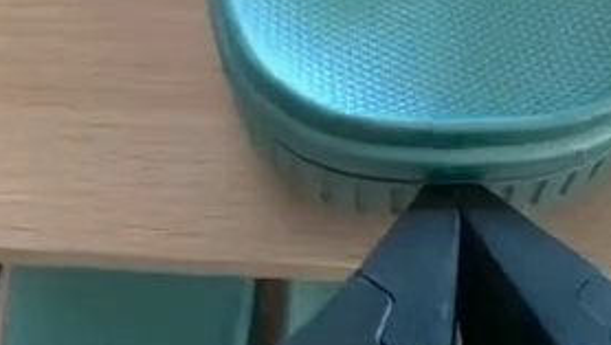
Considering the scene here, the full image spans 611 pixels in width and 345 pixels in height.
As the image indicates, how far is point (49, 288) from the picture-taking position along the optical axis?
25.5cm

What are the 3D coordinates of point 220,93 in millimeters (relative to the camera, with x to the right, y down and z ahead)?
(-16, -16, 141)

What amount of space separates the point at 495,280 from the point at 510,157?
0.025m

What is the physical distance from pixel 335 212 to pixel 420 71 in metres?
0.036

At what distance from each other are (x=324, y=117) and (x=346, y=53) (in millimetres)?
10

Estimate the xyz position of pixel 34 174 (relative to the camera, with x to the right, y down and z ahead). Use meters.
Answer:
(-0.048, 0.000, 0.136)

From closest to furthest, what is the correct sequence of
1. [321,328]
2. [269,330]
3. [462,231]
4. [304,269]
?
[321,328]
[462,231]
[304,269]
[269,330]

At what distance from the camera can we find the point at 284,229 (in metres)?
0.128

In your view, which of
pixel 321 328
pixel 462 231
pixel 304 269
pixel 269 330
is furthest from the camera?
pixel 269 330

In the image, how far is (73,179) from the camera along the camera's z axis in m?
0.135

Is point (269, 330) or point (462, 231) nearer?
point (462, 231)

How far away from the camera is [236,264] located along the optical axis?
0.418ft

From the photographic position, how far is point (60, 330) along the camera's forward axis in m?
0.250

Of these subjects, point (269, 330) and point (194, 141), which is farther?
point (269, 330)

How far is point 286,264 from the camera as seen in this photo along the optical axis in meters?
0.125

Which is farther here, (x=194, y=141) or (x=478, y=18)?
(x=194, y=141)

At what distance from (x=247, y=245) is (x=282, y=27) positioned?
4.1 cm

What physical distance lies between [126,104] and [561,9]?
82mm

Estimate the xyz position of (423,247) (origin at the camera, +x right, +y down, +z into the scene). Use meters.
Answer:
(0.014, 0.008, 0.081)

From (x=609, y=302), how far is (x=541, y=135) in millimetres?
35

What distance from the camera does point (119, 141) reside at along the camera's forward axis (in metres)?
0.137

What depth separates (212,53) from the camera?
14.4cm

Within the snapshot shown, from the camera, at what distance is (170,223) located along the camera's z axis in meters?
0.131
